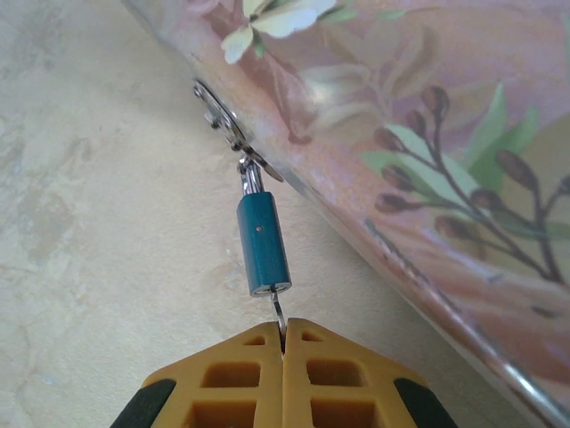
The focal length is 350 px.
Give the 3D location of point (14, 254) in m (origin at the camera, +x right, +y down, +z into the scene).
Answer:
(-0.180, 0.027, 0.228)

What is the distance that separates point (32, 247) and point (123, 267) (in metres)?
0.09

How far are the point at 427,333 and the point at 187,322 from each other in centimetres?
9.8

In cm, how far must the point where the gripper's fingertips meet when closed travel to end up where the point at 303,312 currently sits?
3.9

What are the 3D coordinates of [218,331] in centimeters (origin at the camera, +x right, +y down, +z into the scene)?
(-2.8, 4.9, 14.4)

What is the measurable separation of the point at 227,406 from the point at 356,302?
74mm

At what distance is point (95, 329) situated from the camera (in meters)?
0.17

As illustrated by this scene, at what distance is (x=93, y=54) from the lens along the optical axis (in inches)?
11.11

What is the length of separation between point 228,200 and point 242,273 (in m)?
0.04

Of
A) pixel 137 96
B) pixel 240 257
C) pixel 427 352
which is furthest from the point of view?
pixel 137 96

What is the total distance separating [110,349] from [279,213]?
10.5 cm

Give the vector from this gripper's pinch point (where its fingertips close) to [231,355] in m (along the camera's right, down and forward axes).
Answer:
(-0.013, -0.006, -0.020)

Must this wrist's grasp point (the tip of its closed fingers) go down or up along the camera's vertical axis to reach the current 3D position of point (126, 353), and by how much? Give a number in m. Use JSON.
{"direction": "down", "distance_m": 0.030}

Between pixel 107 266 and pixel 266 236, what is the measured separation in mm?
138

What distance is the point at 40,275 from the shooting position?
208 millimetres

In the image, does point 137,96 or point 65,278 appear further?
point 137,96

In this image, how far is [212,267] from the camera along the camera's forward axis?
15.7 cm

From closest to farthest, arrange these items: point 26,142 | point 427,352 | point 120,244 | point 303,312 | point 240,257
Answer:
point 427,352 → point 303,312 → point 240,257 → point 120,244 → point 26,142

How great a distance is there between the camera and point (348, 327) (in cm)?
12.3

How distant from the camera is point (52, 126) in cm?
26.8

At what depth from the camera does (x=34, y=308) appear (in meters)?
0.20

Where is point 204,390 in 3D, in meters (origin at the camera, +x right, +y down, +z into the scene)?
(-0.014, 0.031, 0.061)

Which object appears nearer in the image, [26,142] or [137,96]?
[137,96]

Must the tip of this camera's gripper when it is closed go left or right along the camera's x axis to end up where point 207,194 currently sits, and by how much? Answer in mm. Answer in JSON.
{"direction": "left", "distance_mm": 41}

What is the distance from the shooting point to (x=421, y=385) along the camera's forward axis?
0.06m

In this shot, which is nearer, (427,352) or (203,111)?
(427,352)

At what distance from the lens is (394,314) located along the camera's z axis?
0.388ft
